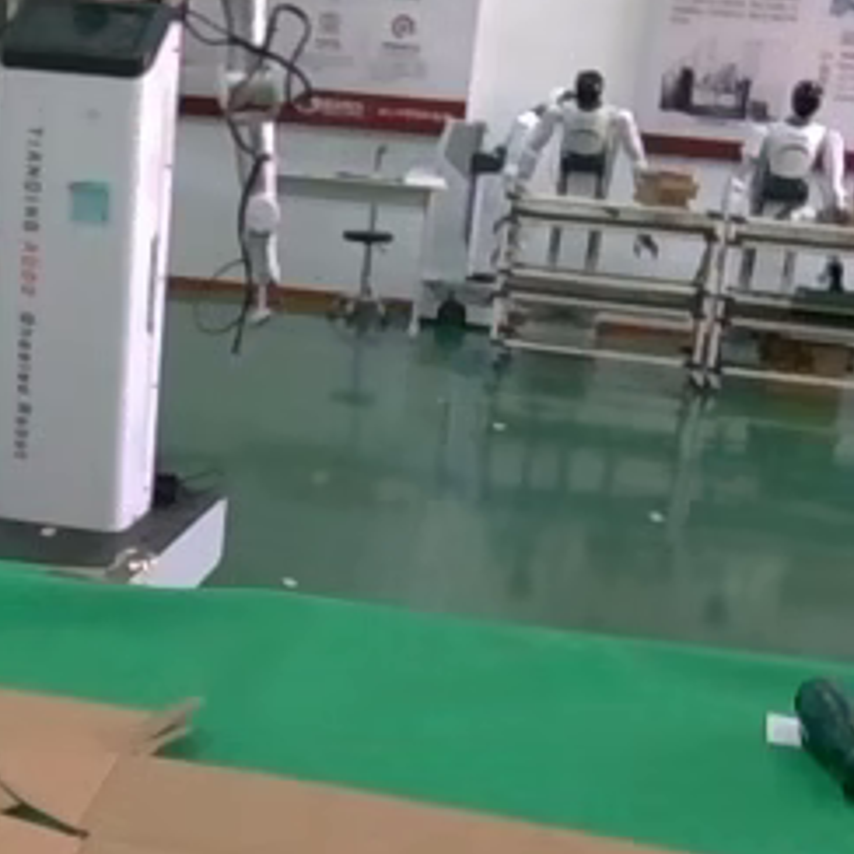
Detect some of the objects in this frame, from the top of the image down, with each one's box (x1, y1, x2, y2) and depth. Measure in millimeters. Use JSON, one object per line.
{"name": "white robot", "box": [508, 70, 644, 270], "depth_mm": 5988}
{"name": "white robot", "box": [735, 80, 850, 220], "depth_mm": 5818}
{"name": "brown cardboard box", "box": [634, 164, 700, 206], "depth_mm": 6018}

